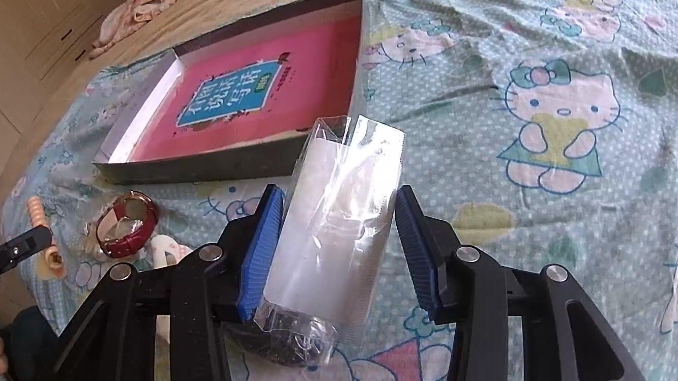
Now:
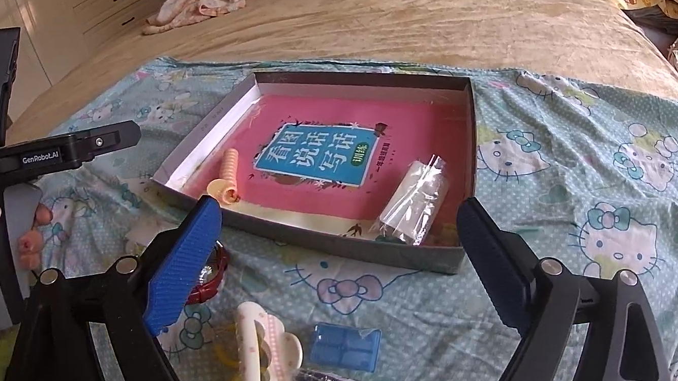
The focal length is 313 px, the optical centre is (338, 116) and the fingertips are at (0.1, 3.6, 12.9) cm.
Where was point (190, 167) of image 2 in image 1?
[128, 145]
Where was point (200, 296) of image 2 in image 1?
[129, 246]
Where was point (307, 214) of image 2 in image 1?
[217, 148]
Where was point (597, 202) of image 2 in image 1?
[521, 61]
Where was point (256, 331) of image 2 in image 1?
[166, 260]
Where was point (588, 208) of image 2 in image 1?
[510, 69]
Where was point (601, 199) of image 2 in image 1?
[527, 58]
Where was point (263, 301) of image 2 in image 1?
[182, 238]
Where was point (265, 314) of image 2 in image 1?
[176, 244]
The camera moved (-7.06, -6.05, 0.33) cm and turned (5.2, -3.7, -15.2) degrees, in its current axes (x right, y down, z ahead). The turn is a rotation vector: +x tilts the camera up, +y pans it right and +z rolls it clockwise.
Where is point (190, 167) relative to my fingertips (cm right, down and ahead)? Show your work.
In image 1: (128, 145)
Lens distortion: too large to triangulate
Depth by eye ≈ 33.4 cm
Right of the camera ≈ -17.3 cm
Down from the camera ≈ 5.9 cm
Offset = (right, down, depth) − fingertips = (-17.3, 5.9, 33.4) − (0.1, 3.6, 12.9) = (-17.4, 2.3, 20.5) cm
Between the fingers? no
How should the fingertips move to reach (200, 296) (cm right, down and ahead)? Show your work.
In image 1: (129, 246)
Lens distortion: too large to triangulate
Depth by eye ≈ 18.6 cm
Right of the camera ≈ -10.1 cm
Down from the camera ≈ 13.2 cm
Offset = (right, down, depth) − fingertips = (-10.1, 13.2, 18.6) − (0.1, 3.6, 12.9) = (-10.2, 9.6, 5.7) cm
Between the fingers? no
